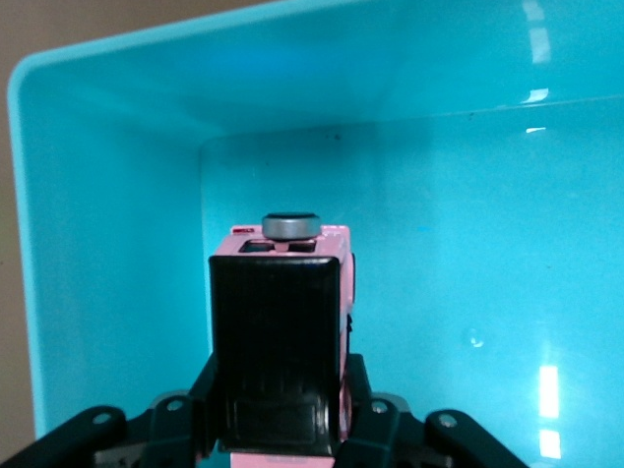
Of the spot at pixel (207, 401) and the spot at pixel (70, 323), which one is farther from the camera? The spot at pixel (70, 323) is the more distant one.
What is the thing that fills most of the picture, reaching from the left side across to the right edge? It is a blue plastic bin, seen from above.
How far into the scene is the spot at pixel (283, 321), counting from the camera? Estimated at 11.8 cm.
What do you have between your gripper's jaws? A pink and black object
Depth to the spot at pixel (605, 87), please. Approximately 16.1 cm.
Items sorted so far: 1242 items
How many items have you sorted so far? 1242 items
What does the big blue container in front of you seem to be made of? Smooth, glossy plastic
